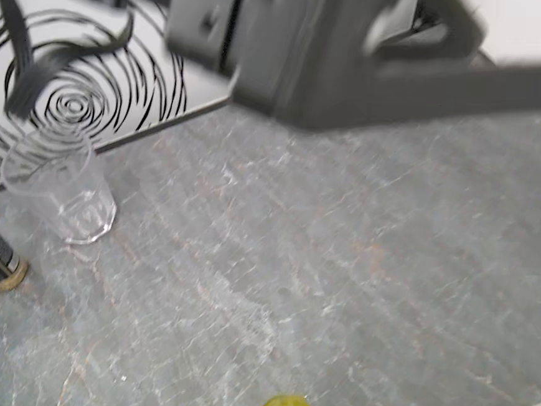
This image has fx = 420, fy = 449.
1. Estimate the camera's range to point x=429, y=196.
0.462 m
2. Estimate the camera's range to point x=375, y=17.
0.079 m
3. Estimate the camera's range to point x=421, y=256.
0.420 m
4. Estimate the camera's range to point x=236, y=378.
0.359 m
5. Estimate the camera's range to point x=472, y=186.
0.466 m
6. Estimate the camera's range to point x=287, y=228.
0.449 m
